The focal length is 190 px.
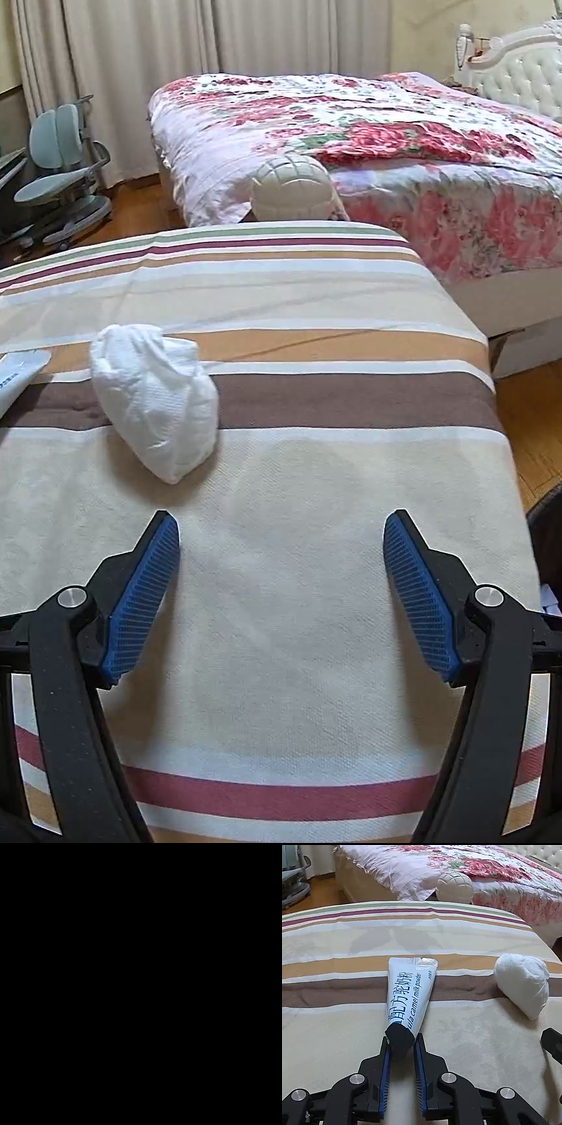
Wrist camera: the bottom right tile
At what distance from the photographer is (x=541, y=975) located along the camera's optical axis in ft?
0.454

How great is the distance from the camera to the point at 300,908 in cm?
151.5

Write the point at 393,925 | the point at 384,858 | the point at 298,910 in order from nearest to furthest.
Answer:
the point at 393,925
the point at 384,858
the point at 298,910

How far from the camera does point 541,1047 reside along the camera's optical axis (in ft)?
0.448

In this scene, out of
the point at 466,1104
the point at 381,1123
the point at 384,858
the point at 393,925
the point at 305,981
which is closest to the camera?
the point at 466,1104

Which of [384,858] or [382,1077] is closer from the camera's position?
[382,1077]

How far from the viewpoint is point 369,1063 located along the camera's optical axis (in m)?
0.087

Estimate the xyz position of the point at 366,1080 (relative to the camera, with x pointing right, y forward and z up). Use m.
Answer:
(-0.023, 0.071, -0.040)

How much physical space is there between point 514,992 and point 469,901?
35.3cm

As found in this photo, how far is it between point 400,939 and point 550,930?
1.167 metres

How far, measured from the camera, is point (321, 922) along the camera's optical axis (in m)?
0.227

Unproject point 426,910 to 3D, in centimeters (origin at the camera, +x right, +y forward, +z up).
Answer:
(0.9, 26.6, 10.9)

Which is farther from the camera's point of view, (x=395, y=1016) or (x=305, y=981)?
(x=305, y=981)

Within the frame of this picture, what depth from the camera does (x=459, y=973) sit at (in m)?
0.182

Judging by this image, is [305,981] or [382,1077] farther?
[305,981]

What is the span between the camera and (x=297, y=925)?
22.3 cm

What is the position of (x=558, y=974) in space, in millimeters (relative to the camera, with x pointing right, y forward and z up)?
(186, 211, 16)

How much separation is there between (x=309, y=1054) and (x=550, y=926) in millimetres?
1261

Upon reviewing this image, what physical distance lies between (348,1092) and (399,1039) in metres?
0.048

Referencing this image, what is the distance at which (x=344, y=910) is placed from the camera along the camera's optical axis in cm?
25.1

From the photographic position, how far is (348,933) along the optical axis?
21.1 cm

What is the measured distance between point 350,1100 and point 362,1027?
7.7 cm

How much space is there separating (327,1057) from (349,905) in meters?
0.235
